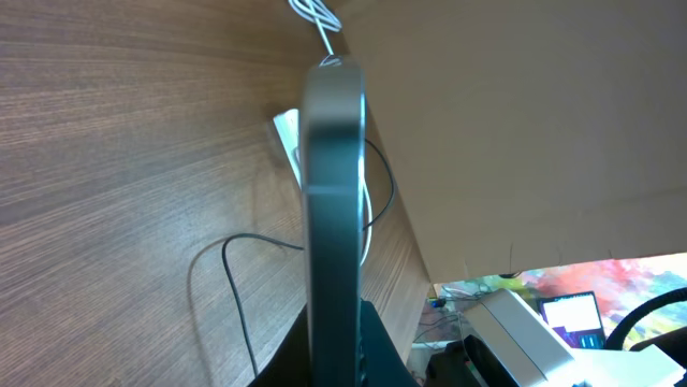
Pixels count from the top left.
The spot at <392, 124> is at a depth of 89.3 centimeters.
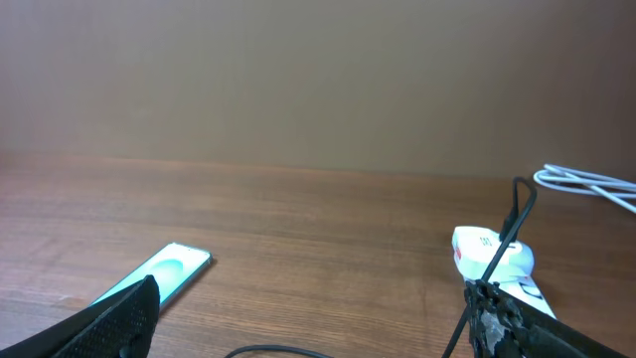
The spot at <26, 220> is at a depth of 47.5 centimeters.
